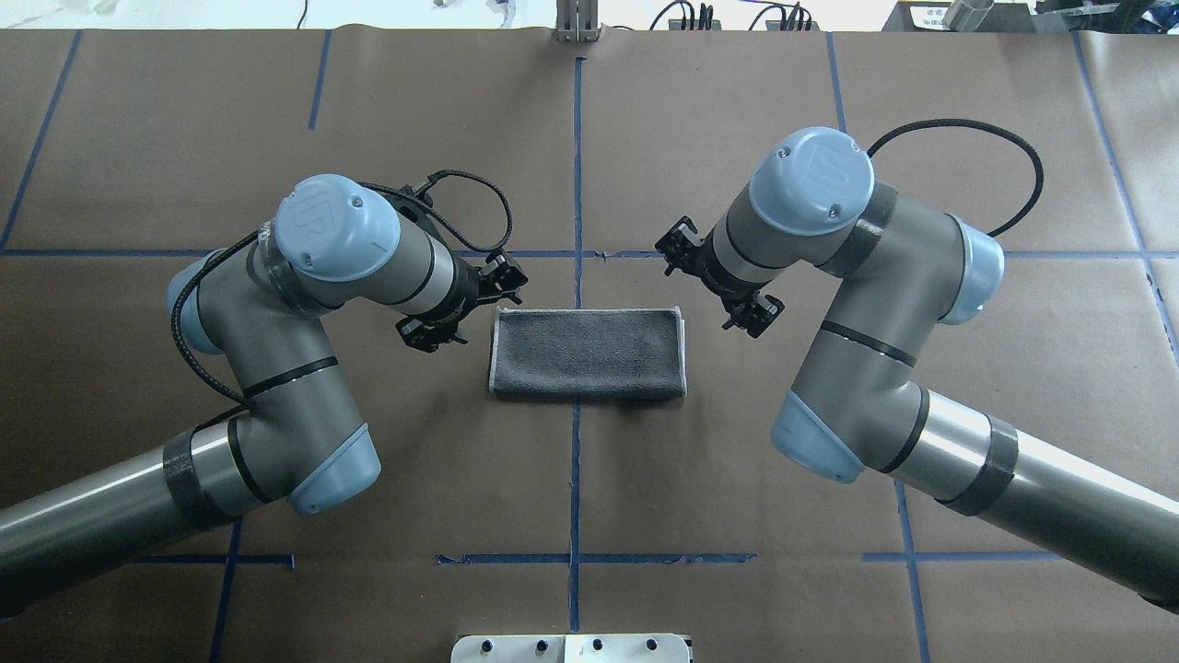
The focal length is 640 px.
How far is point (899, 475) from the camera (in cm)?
49.4
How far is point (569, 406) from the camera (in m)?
0.822
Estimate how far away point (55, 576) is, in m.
0.464
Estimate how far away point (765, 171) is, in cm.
47.1
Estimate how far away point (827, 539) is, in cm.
76.6
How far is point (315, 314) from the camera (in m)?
0.525
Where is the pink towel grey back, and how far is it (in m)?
(556, 354), 0.835 m
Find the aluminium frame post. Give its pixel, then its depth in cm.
(577, 20), 99.2 cm
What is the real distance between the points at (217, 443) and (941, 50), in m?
1.134
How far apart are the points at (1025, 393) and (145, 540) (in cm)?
95.7
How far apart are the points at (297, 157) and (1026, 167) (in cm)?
107.3
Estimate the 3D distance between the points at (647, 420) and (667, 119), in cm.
46.8
